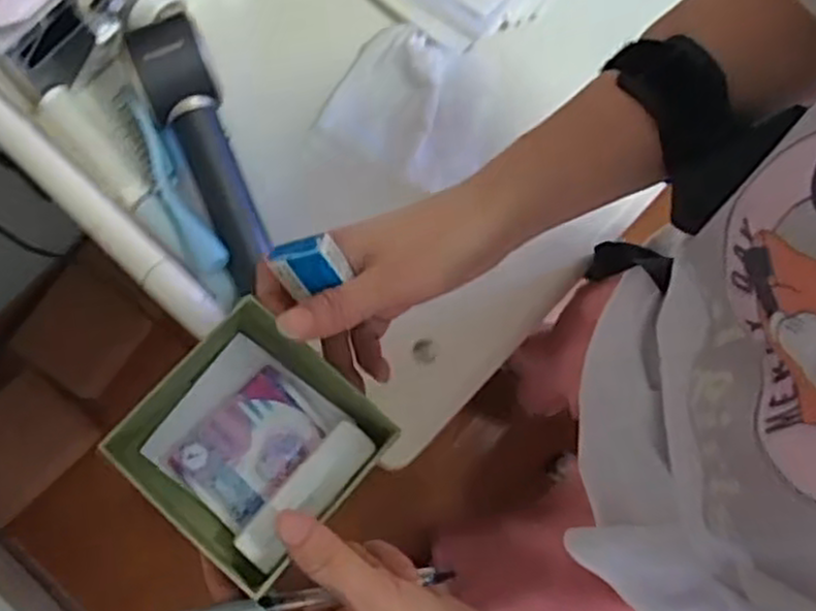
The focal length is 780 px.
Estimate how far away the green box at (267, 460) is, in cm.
37.5
